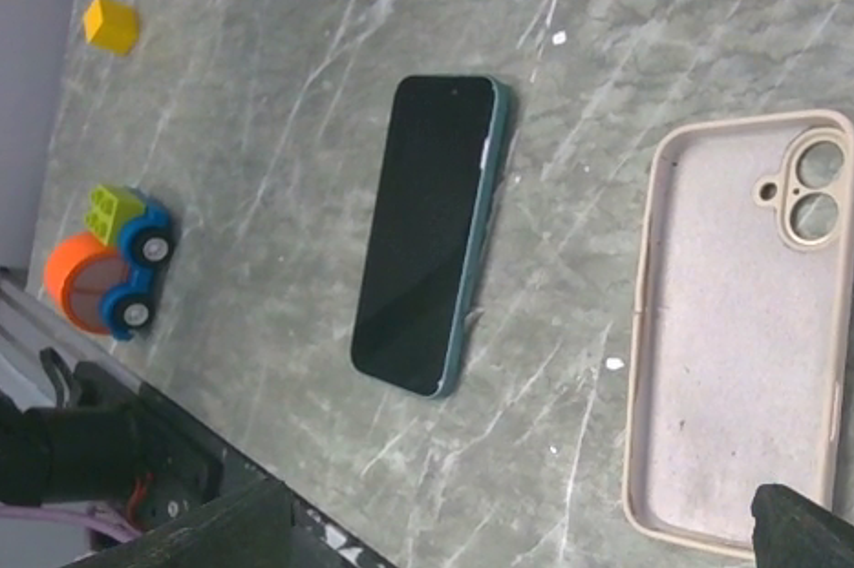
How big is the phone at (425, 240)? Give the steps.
Actual span ≈ 14.4 cm
Edge pixels: (398, 385), (457, 76)
Apparent span = sqrt((457 - 398)^2 + (385 - 76)^2) = 315 px
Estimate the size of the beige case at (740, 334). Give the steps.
Actual span ≈ 15.5 cm
Edge pixels: (719, 552), (761, 118)
Apparent span = sqrt((761 - 719)^2 + (552 - 118)^2) = 436 px
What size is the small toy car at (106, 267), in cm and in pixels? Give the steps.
Actual span ≈ 9.9 cm
Edge pixels: (87, 332), (130, 188)
Apparent span = sqrt((130 - 87)^2 + (332 - 188)^2) = 150 px
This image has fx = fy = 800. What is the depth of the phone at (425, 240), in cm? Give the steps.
Distance = focal length * actual span / apparent span = 800 * 14.4 / 315 = 36.6 cm
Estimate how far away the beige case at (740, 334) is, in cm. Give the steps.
Distance = focal length * actual span / apparent span = 800 * 15.5 / 436 = 28.4 cm
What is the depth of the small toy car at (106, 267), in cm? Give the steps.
Distance = focal length * actual span / apparent span = 800 * 9.9 / 150 = 52.8 cm
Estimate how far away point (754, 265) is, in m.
0.279
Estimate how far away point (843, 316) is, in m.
0.259
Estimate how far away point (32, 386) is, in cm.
65.0
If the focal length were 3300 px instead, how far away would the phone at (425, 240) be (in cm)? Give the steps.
Distance = focal length * actual span / apparent span = 3300 * 14.4 / 315 = 150.9 cm
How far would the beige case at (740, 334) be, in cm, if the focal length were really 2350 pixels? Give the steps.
Distance = focal length * actual span / apparent span = 2350 * 15.5 / 436 = 83.5 cm
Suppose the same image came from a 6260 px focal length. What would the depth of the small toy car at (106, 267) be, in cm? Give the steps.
Distance = focal length * actual span / apparent span = 6260 * 9.9 / 150 = 413.2 cm
